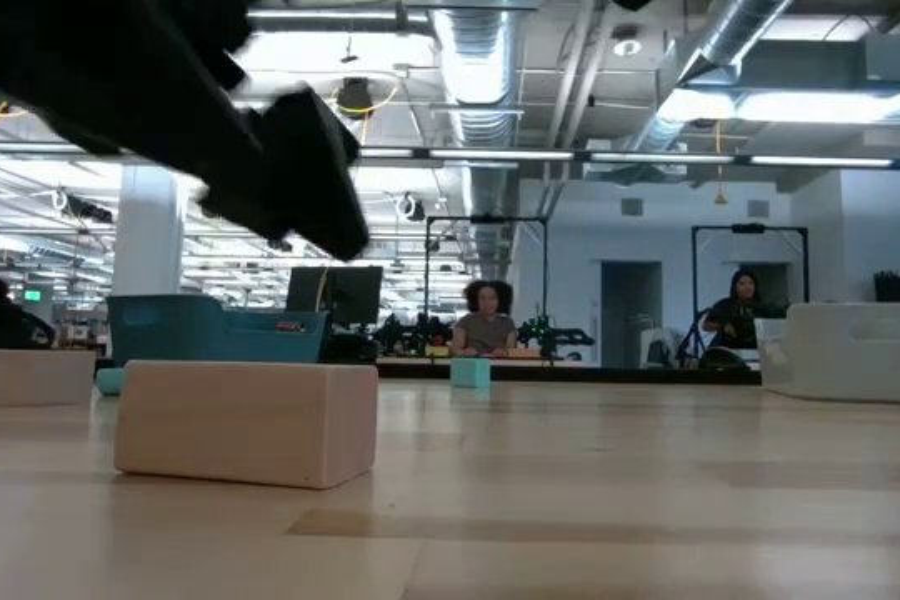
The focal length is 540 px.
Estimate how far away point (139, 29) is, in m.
0.12
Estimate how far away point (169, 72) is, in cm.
11.5
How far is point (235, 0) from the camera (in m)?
0.19
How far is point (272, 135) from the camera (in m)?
0.19
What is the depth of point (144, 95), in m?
0.12
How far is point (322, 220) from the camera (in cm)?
17.1
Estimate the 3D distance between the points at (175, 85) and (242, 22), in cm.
9.8
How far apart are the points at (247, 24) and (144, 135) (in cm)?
10.4
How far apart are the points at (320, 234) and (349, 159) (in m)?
0.09
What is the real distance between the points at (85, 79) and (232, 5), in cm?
9.7
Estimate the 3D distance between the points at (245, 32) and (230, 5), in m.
0.009
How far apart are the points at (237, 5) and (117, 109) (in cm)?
10.8
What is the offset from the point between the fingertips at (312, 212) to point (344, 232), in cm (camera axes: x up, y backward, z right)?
-0.2, -2.6, 0.1
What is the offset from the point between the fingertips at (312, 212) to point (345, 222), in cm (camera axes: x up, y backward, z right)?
0.1, -2.7, 0.2
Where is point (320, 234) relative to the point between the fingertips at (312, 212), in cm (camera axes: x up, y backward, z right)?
-0.2, -2.8, -0.6
